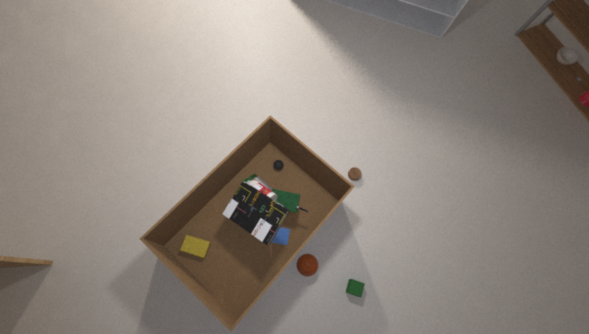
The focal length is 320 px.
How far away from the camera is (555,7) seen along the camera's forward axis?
4.953 ft

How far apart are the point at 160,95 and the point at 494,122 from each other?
1534mm

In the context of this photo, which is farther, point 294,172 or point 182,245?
point 294,172

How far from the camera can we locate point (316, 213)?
1.301 m

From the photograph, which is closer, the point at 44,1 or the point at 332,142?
the point at 332,142

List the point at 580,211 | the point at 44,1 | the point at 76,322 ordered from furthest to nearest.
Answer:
the point at 44,1 > the point at 580,211 > the point at 76,322

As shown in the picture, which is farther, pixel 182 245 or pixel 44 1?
pixel 44 1

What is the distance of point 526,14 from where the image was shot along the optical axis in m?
1.761

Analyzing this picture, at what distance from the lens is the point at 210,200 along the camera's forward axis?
1.286 metres

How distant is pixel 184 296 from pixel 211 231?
0.807 ft

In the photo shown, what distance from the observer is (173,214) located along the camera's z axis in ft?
3.526

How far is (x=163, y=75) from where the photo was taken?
1460mm

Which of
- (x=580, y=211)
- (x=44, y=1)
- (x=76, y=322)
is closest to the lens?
(x=76, y=322)

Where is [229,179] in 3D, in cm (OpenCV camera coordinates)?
(-26.0, 4.9, 129.5)

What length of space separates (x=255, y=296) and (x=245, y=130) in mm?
670

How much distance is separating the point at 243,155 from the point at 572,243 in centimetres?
140.6

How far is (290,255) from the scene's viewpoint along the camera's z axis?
4.071 feet

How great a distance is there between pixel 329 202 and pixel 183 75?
870 millimetres

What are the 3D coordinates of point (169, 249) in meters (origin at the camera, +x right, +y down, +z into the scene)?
(-0.470, 0.308, 1.213)

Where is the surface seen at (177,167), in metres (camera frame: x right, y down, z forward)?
(-0.479, 0.001, 1.323)

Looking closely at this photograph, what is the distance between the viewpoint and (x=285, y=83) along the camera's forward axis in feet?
4.910

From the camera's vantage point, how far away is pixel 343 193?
1.228 meters

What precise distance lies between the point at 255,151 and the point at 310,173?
0.793 ft
